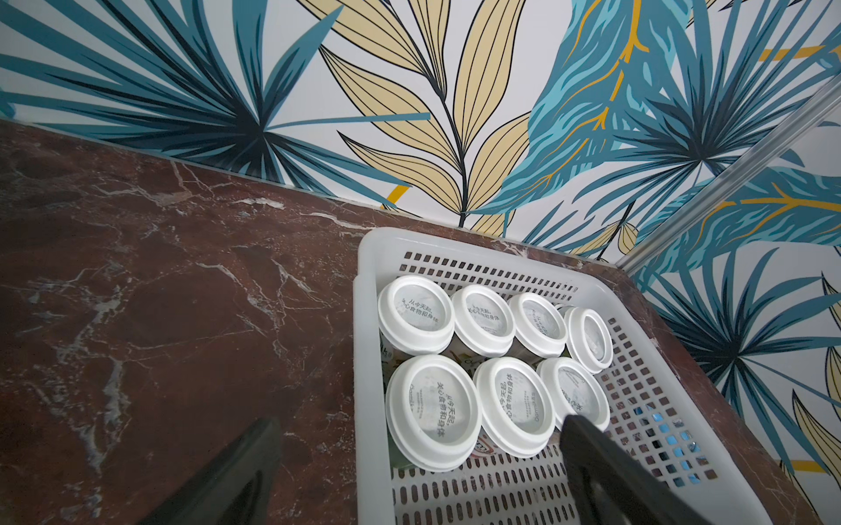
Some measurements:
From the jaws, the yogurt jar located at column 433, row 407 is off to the right as seen in the photo.
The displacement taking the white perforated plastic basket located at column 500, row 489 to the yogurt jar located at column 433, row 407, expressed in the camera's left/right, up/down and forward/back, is 6.3 cm to the left, 9.5 cm up and 5.5 cm back.
